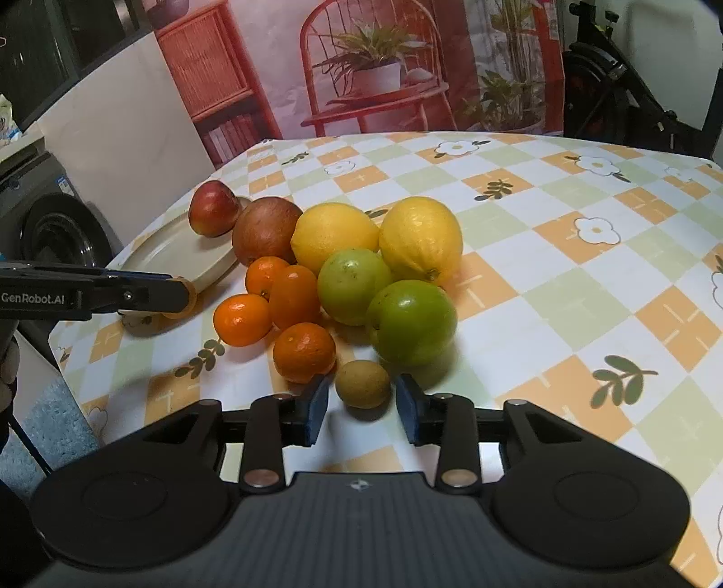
Measured from the camera, the closer of pixel (201, 38) and pixel (408, 361) is pixel (408, 361).
From pixel (201, 38) to pixel (408, 361) it is 91.4 cm.
Relative to the camera, pixel (199, 326) sits at a depth of 25.8 cm.
In camera coordinates, pixel (137, 158) has a depth of 98.4 cm.
Pixel (272, 341) has a depth from the camera of 22.6 cm.
Pixel (201, 356) lies at roughly 23.2 cm from the camera.
Relative to the camera, pixel (243, 117) sits at a depth of 77.3 cm.
Pixel (137, 158) lies at a distance from pixel (199, 326) of about 114.7 cm.
